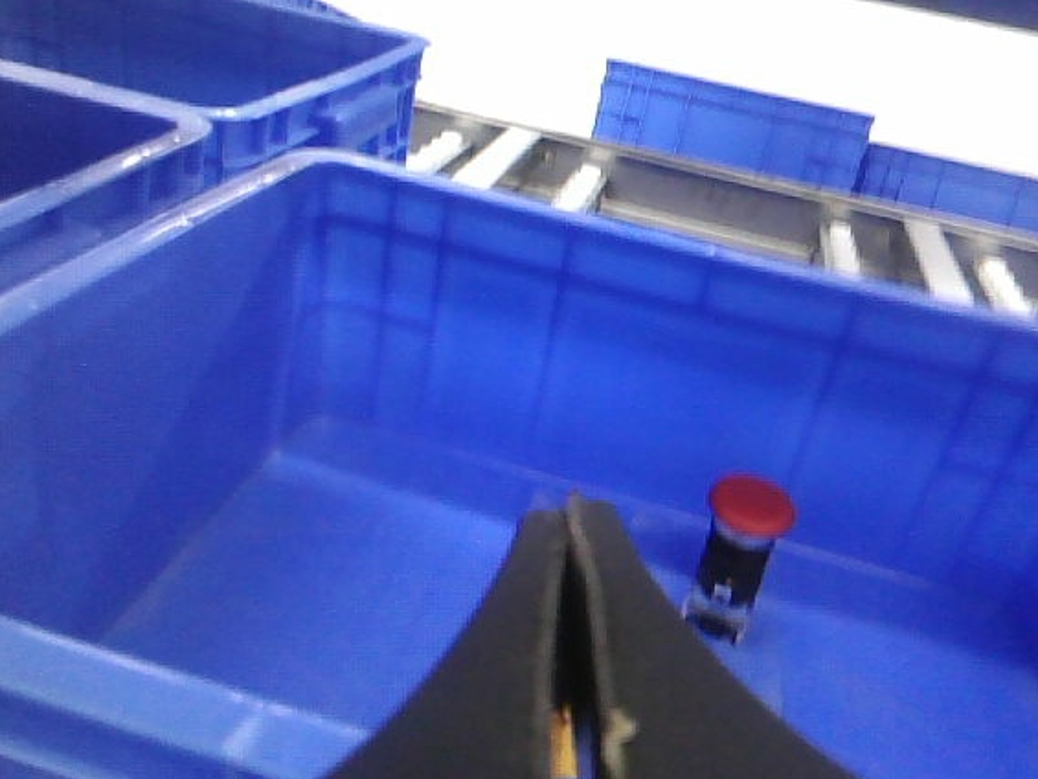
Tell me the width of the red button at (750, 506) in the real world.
I'd put it at 4 cm.
